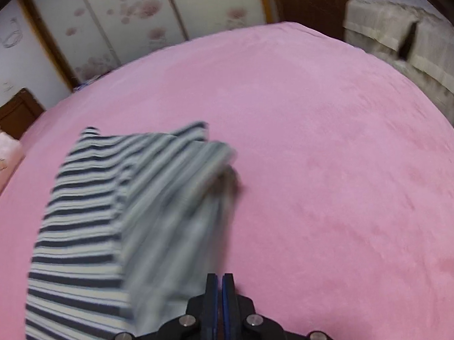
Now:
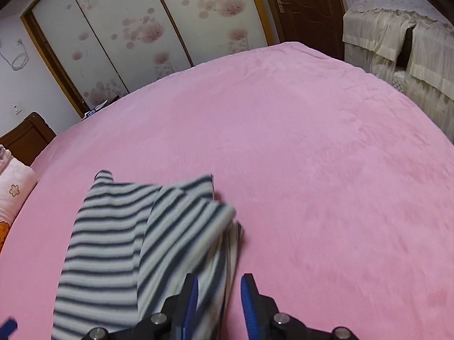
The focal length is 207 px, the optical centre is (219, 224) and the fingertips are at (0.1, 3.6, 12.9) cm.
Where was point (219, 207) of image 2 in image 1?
[217, 147]
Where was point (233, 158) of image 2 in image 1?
[229, 114]
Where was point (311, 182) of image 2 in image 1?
[312, 136]
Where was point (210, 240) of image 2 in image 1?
[203, 180]
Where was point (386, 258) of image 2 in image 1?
[394, 214]
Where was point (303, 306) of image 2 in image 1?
[310, 258]
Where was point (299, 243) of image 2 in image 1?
[302, 192]
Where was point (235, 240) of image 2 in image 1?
[230, 187]
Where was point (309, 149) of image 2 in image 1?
[309, 108]
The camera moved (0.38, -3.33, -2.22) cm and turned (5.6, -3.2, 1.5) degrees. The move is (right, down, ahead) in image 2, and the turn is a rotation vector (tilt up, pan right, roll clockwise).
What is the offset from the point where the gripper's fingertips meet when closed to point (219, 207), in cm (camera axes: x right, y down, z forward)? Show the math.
Match in image 1: (217, 147)
Lens distortion: too large to triangulate
Depth ≈ 20.4 cm
Right of the camera = (x − centre x) × depth / focal length = (219 − 219) × 20.4 / 207 = 0.0 cm
Down from the camera = (y − centre y) × depth / focal length = (207 − 224) × 20.4 / 207 = -1.7 cm
Offset = (right, down, depth) − fingertips = (0.0, -1.7, 20.4) − (0.1, 3.6, 12.9) = (-0.1, -5.3, 7.5) cm
If I closed now, would that point be between the fingertips? no
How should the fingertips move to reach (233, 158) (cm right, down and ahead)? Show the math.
Match in image 1: (229, 114)
Lens distortion: too large to triangulate
Depth ≈ 30.5 cm
Right of the camera ≈ 2.1 cm
Down from the camera ≈ -10.1 cm
Offset = (right, down, depth) − fingertips = (2.1, -10.1, 30.5) − (0.1, 3.6, 12.9) = (2.0, -13.7, 17.6) cm
If I closed now, would that point be between the fingertips? no
